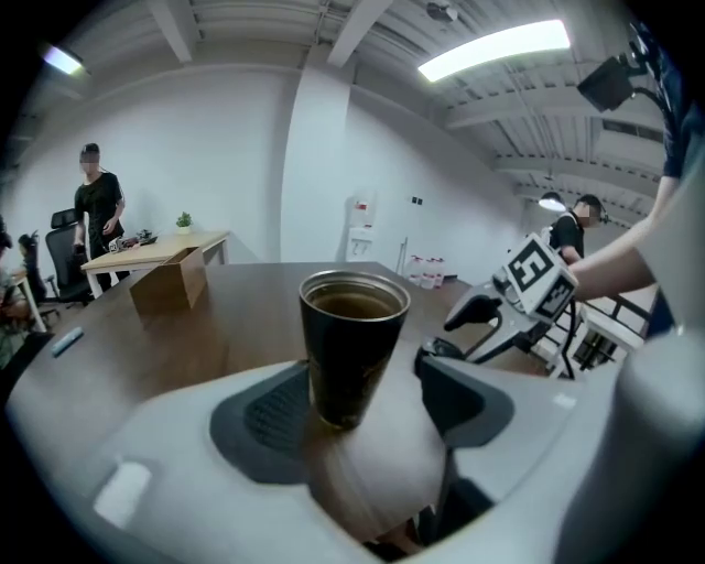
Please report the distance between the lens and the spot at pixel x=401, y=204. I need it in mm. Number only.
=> 2143
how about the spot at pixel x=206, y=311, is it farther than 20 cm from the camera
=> Yes
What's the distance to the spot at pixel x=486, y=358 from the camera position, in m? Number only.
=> 0.184
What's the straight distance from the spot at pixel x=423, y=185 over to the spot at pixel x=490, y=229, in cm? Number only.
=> 237.7
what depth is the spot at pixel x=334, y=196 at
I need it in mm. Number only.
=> 1579
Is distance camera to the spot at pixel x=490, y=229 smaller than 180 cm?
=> No
